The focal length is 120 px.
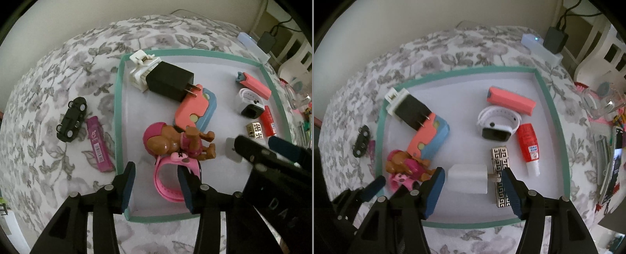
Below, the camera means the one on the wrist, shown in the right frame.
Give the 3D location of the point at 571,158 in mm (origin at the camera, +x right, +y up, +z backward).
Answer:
(172, -35, -155)

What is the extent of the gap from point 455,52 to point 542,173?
30.5 centimetres

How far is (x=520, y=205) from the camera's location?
6.5 cm

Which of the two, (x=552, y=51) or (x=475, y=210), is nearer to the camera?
(x=475, y=210)

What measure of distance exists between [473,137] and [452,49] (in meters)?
0.232

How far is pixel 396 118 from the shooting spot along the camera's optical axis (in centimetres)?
19.1

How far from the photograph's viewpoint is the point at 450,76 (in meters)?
0.189

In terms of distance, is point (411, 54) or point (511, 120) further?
point (411, 54)

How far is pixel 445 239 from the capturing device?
139 mm

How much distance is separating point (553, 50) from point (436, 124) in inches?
11.99

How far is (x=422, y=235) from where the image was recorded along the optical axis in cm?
4.0

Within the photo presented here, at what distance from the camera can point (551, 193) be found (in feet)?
0.471

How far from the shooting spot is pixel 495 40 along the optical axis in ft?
0.791

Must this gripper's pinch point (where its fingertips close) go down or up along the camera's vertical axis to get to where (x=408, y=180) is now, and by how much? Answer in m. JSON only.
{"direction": "down", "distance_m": 0.018}

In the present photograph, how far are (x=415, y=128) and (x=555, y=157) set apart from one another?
0.727ft

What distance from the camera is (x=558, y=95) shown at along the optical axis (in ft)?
0.613

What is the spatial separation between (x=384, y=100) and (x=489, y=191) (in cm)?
24.5

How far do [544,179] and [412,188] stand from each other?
0.187 meters

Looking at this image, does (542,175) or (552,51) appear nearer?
(542,175)

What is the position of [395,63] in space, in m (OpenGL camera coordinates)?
(-0.230, 0.223, -0.256)

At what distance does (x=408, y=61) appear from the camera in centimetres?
24.6

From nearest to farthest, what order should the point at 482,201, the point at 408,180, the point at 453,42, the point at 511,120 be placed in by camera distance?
the point at 408,180, the point at 482,201, the point at 511,120, the point at 453,42

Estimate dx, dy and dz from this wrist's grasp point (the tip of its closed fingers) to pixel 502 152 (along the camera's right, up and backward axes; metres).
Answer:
(0.038, 0.018, -0.022)

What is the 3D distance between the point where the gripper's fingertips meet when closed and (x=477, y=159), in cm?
3.9

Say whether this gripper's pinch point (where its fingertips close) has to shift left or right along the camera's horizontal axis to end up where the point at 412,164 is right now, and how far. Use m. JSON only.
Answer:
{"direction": "left", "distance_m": 0.076}

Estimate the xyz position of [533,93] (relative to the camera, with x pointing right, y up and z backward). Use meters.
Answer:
(0.111, 0.081, -0.188)

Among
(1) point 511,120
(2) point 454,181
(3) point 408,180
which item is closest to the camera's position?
(2) point 454,181
